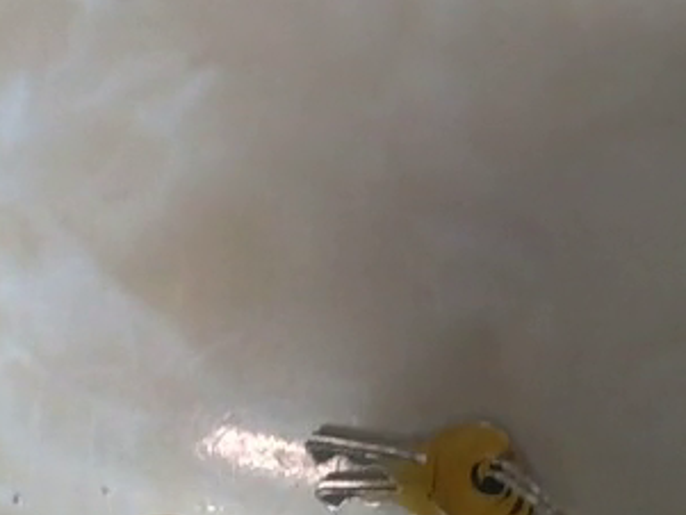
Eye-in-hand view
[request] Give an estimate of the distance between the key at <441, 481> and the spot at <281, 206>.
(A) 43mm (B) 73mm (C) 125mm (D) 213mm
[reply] A
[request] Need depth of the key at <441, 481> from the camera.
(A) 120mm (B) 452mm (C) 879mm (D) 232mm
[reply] A
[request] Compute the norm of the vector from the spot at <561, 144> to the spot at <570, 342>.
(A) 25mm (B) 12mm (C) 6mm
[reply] A
